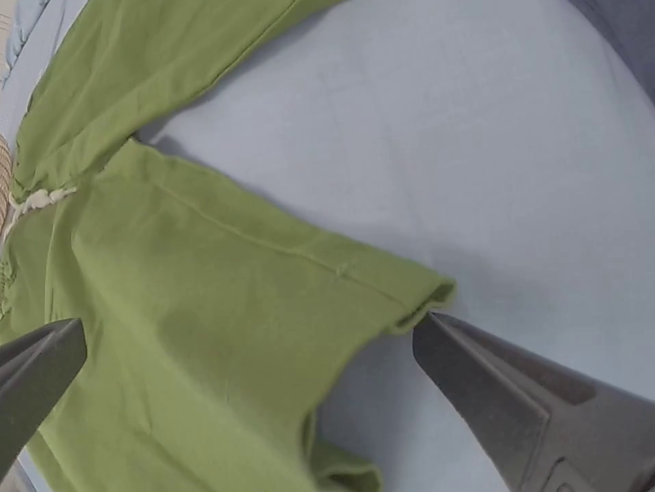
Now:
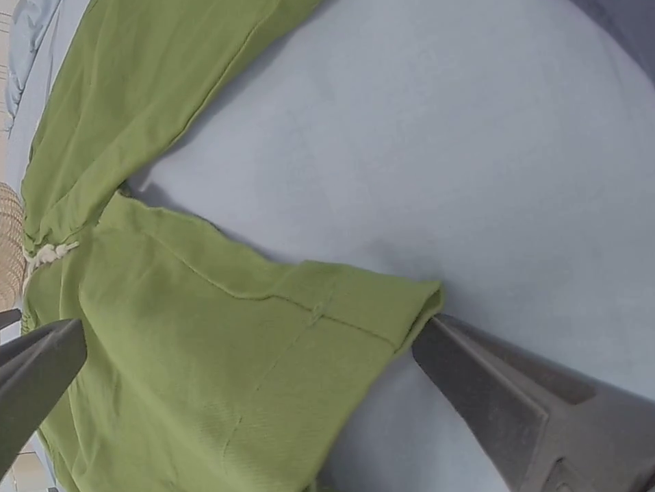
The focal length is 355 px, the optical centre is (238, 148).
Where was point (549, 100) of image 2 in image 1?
[557, 90]
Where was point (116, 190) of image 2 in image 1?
[129, 138]
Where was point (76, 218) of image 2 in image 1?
[79, 164]
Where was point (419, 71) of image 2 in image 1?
[447, 54]
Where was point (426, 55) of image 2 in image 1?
[454, 41]
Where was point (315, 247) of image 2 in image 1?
[331, 201]
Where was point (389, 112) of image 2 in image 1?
[416, 86]
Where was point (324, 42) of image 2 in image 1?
[362, 20]
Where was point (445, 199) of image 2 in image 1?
[458, 164]
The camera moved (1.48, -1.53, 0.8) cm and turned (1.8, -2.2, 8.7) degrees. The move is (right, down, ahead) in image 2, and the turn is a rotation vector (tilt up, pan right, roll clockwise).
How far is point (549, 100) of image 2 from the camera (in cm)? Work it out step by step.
In image 1: (557, 90)
Lens distortion: too large to triangulate
Depth by eye ≈ 6.4 cm
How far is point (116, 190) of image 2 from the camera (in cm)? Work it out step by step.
In image 1: (129, 138)
Lens distortion: small
With the camera's turn undone = (129, 138) rotated by (-1.8, 2.2, -8.7) degrees = (144, 165)
Disparity in x = 144 − 116 = 28 px
Pixels from centre = 144 − 238 = -94 px
Depth = (focal length × move right − pixels from centre × move ahead) ÷ disparity = (355 × 1.48 − (-94) × 0.8) ÷ 28 = (525.4 − (-75.2)) ÷ 28 = 600.6 ÷ 28 = 21.4 cm
